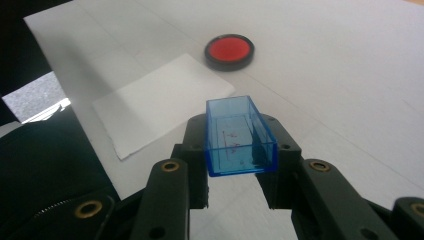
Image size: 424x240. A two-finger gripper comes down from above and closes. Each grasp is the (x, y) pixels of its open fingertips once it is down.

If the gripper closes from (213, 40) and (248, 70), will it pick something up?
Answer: Yes

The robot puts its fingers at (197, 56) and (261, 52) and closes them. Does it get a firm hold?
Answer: Yes

